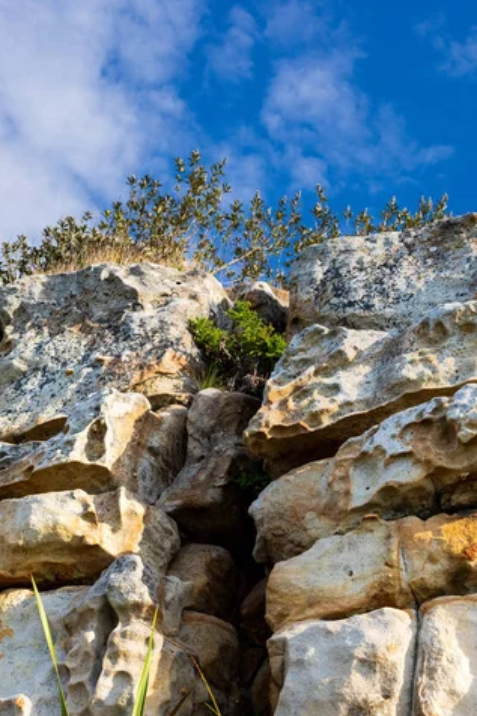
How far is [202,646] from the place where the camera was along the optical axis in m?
6.30

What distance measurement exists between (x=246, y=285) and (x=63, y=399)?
10.1ft

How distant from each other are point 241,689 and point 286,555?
37.2 inches

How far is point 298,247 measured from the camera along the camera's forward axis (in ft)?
48.2

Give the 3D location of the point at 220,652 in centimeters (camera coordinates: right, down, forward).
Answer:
(-12, 195, 637)

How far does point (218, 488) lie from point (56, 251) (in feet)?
20.3

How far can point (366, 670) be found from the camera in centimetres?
521

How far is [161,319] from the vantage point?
882 cm

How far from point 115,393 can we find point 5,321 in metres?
2.46

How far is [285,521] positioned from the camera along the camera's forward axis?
6476mm

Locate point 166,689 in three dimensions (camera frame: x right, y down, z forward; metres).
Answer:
(-0.44, 2.03, 5.89)

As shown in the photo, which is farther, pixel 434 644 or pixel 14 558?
pixel 14 558

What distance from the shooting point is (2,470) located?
7672 mm

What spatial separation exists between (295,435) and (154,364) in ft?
6.45

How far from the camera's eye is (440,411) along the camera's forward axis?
604 cm

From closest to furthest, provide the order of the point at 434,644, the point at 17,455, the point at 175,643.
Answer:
the point at 434,644 < the point at 175,643 < the point at 17,455

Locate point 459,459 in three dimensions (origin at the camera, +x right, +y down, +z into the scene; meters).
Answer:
(1.36, 0.63, 5.89)

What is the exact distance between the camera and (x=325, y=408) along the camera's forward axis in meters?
6.84

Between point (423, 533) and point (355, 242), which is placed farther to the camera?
point (355, 242)

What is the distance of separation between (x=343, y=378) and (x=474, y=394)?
1259mm

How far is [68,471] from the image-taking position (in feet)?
23.4

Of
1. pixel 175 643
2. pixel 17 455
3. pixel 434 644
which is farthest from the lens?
pixel 17 455

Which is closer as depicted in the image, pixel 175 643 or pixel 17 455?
pixel 175 643
